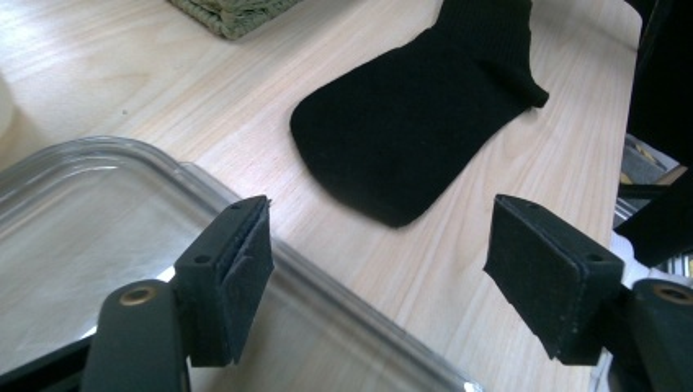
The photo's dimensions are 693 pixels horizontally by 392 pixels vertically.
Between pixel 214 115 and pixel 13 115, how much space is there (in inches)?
2.84

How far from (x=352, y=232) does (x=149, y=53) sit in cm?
12.8

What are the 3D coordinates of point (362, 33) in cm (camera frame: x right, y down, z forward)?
(0.9, -10.1, 22.0)

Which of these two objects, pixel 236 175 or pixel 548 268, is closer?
pixel 548 268

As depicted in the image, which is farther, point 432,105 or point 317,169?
point 432,105

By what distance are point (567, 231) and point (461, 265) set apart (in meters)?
0.085

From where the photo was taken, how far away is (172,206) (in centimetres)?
13.4

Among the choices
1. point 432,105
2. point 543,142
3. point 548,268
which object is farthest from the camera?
point 543,142

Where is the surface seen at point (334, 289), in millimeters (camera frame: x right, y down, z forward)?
(-5, 36, 136)

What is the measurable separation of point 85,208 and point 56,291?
0.096 ft

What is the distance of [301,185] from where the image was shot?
15.6 centimetres

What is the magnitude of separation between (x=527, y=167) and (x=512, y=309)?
89mm

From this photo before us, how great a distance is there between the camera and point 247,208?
0.304ft

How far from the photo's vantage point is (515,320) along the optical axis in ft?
0.505

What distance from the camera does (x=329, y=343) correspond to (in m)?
0.127

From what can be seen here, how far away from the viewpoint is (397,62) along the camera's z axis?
209mm

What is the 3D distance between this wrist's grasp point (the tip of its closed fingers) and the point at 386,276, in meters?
0.043

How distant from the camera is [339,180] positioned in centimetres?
16.0

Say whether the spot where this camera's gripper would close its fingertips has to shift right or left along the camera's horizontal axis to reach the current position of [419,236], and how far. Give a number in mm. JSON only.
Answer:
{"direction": "right", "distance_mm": 23}

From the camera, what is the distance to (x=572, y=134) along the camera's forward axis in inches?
9.21

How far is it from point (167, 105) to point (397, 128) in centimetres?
10.9

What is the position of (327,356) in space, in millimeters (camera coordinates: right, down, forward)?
(-7, 57, 125)

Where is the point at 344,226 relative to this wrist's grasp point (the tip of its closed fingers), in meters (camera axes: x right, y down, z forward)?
(-0.011, 0.005, 0.039)

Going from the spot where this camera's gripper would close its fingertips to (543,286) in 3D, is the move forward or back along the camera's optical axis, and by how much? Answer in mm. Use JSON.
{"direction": "back", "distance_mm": 35}

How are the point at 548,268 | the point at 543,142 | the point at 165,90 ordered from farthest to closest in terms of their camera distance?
the point at 543,142 → the point at 165,90 → the point at 548,268

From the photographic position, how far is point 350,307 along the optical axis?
0.135m

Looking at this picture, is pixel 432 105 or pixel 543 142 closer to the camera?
pixel 432 105
